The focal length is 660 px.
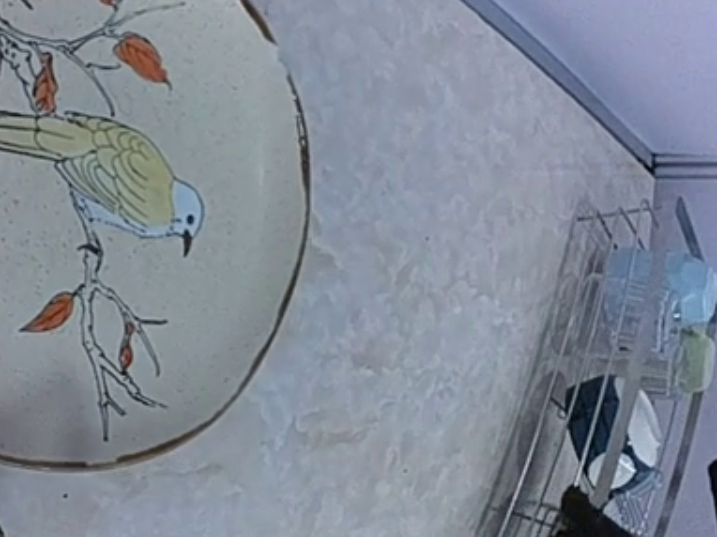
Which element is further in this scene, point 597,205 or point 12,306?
point 597,205

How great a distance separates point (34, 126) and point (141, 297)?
0.075 meters

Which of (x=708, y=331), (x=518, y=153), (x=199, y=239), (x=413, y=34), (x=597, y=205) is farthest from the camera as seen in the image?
(x=708, y=331)

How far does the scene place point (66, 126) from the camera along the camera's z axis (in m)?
0.206

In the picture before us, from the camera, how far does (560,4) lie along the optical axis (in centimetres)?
53.7

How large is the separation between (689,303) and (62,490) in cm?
57.7

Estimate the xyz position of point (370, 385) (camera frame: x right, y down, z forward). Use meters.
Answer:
(0.009, 0.076, 0.429)

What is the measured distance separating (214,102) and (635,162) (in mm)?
694

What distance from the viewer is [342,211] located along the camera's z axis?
395 millimetres

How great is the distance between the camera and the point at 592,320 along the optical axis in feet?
2.249

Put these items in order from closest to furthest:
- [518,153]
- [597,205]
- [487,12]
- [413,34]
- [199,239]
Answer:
[199,239] → [413,34] → [487,12] → [518,153] → [597,205]

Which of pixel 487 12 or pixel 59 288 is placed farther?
pixel 487 12

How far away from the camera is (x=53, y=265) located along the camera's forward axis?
0.206m

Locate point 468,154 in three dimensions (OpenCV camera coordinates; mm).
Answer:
(84, -85, 496)

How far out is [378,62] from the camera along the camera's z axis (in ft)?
1.343

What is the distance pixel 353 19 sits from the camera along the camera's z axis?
39.1 centimetres

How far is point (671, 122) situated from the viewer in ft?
2.553

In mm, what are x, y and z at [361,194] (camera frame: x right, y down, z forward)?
(2, -45, 405)

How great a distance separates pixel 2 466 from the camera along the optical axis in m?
0.249

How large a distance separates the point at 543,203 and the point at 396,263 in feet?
0.743

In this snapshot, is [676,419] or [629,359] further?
[676,419]

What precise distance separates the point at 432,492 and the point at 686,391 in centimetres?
34.8

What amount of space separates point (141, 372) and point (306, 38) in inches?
8.55
